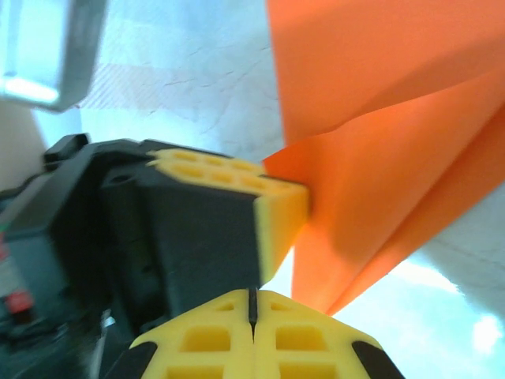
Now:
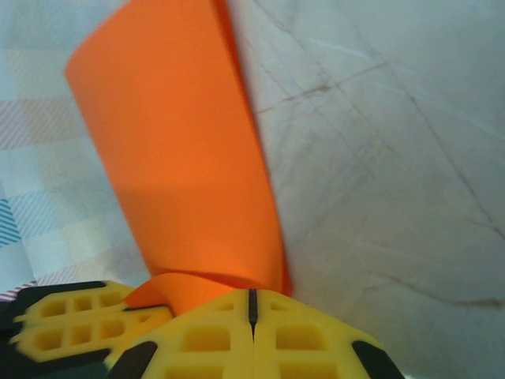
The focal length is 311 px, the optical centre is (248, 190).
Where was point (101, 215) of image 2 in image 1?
[219, 110]
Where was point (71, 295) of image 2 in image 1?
[200, 155]
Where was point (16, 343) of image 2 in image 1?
[156, 165]
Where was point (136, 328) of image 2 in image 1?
[285, 192]
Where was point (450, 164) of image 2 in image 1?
out of view
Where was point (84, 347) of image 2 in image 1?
[233, 187]
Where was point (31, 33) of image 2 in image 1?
out of view
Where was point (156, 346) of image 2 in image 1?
on the gripper
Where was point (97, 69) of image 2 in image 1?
out of view
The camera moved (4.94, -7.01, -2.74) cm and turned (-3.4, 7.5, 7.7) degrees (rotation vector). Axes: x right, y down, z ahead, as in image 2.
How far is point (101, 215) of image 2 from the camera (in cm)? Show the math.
Same point in image 1: (219, 110)
Lens distortion: small
With the camera's turn undone = (219, 110) rotated by (3.4, -7.5, -7.7) degrees = (164, 96)
Parallax in y = 96 - 215 = -119 px
Pixels from centre = 96 - 190 = -94 px
Depth = (focal length * move down - pixels from centre * move ahead) / parallax = (311 * (-7.01) - (-94) * (-2.74)) / (-119) = (-2180.11 - 257.56) / (-119) = -2437.67 / (-119) = 20.5 cm
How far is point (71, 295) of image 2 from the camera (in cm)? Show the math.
Same point in image 1: (200, 155)
Lens distortion: small
With the camera's turn undone = (200, 155) rotated by (3.4, -7.5, -7.7) degrees = (151, 145)
Parallax in y = 145 - 295 = -150 px
Pixels from centre = 145 - 190 = -45 px
Depth = (focal length * move down - pixels from centre * move ahead) / parallax = (311 * (-7.01) - (-45) * (-2.74)) / (-150) = (-2180.11 - 123.3) / (-150) = -2303.41 / (-150) = 15.4 cm
